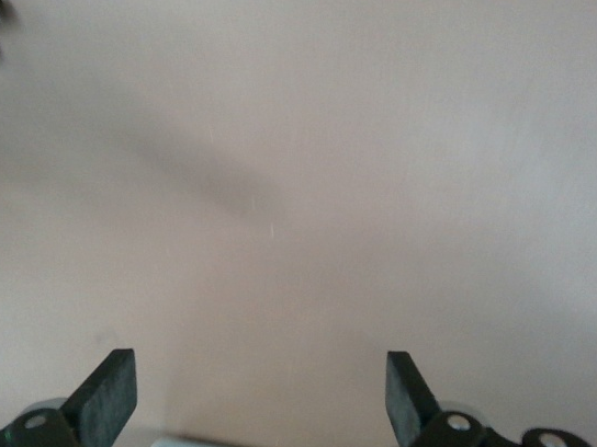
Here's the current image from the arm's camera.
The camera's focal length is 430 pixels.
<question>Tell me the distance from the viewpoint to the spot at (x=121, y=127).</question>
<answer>30.8 cm, roughly.</answer>
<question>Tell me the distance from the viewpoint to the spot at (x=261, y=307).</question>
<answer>34.7 cm, roughly.</answer>
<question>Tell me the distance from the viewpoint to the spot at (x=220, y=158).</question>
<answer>31.2 cm, roughly.</answer>
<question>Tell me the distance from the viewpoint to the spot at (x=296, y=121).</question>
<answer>30.2 cm, roughly.</answer>
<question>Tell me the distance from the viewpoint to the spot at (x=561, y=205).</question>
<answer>31.2 cm, roughly.</answer>
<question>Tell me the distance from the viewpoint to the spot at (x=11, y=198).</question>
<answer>32.8 cm, roughly.</answer>
